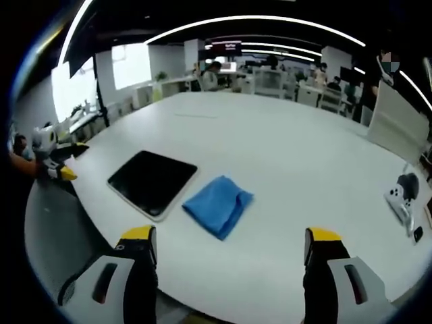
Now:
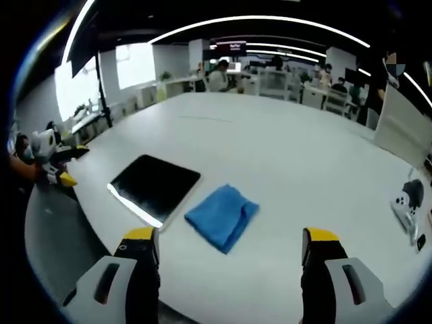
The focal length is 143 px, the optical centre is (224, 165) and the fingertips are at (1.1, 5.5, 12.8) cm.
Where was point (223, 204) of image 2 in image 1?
[219, 194]
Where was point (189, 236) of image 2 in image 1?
[186, 224]
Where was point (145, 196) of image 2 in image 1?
[144, 189]
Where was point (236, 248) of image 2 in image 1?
[232, 235]
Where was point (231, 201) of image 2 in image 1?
[227, 191]
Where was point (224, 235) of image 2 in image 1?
[220, 222]
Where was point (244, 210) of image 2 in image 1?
[238, 199]
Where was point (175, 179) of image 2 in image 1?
[172, 172]
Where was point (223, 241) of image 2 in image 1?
[219, 228]
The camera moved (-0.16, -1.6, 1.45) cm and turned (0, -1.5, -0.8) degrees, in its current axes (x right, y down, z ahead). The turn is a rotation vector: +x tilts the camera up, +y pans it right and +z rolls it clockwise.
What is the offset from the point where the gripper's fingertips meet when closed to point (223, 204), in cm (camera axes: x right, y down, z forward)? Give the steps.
Match in image 1: (219, 194)
Lens distortion: too large to triangulate
Depth by eye ≈ 24.3 cm
Right of the camera ≈ -0.1 cm
Down from the camera ≈ 6.9 cm
Offset = (right, down, depth) - fingertips = (-0.1, 6.9, 24.3) - (1.1, 5.5, 12.8) = (-1.2, 1.4, 11.5) cm
Would closing now pinch that exact spot? no
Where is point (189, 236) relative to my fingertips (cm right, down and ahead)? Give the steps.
Match in image 1: (186, 224)
Lens distortion: too large to triangulate
Depth by eye ≈ 21.1 cm
Right of the camera ≈ -5.8 cm
Down from the camera ≈ 11.9 cm
Offset = (right, down, depth) - fingertips = (-5.8, 11.9, 21.1) - (1.1, 5.5, 12.8) = (-6.9, 6.4, 8.3) cm
Would closing now pinch that exact spot? no
